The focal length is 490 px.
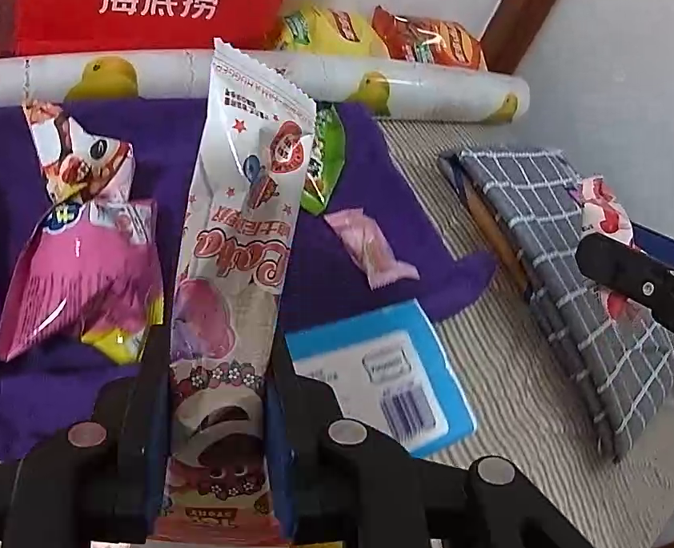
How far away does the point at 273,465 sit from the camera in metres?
0.092

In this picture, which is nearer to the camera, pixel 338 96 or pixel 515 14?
pixel 338 96

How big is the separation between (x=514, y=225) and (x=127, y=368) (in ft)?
1.160

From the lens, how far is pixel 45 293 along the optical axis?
203mm

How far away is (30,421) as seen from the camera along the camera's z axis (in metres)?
0.188

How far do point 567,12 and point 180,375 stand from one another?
2.570 ft

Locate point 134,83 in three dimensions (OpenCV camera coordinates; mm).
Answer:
(-140, -135, 307)

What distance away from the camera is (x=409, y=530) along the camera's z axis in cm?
6.4

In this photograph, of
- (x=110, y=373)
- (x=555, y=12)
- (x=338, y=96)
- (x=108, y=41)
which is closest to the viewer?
(x=110, y=373)

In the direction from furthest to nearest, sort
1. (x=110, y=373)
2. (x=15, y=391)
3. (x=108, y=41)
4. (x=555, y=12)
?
(x=555, y=12)
(x=108, y=41)
(x=110, y=373)
(x=15, y=391)

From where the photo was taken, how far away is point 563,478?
0.349 metres

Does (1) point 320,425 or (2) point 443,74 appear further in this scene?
(2) point 443,74

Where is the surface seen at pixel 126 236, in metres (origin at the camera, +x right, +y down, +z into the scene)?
(-0.105, -0.018, 0.231)

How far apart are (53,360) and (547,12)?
0.794 m

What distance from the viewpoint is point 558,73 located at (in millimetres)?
679

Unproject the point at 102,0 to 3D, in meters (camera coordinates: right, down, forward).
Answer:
(-0.166, -0.203, 0.292)

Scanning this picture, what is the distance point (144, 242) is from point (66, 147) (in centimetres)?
7.0

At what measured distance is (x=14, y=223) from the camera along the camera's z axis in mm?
257

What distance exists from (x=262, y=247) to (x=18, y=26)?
322 mm

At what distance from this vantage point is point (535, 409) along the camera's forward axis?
1.238 ft

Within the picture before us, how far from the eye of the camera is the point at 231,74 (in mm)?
104

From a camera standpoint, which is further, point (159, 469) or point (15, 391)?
point (15, 391)

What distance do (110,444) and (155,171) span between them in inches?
11.66
